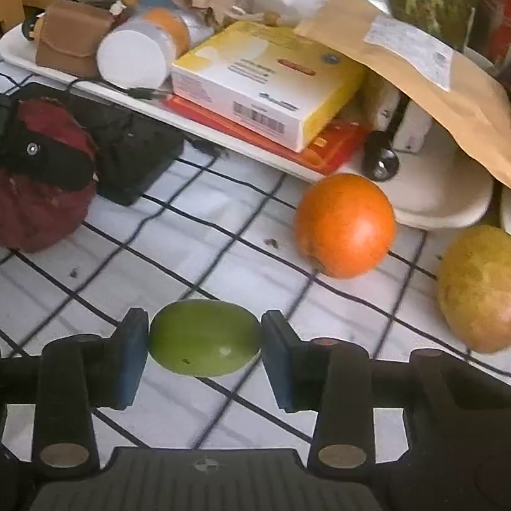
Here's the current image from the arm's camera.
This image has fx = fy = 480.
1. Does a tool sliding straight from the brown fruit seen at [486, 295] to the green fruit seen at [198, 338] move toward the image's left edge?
yes
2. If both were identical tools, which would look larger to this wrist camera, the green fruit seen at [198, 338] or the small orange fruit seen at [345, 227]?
the green fruit
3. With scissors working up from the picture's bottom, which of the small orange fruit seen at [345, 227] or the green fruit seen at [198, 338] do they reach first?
the green fruit
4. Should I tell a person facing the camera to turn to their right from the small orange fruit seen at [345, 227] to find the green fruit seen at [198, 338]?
yes
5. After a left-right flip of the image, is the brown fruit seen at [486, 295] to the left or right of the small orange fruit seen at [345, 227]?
left
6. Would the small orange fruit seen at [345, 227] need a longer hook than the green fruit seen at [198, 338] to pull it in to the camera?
yes
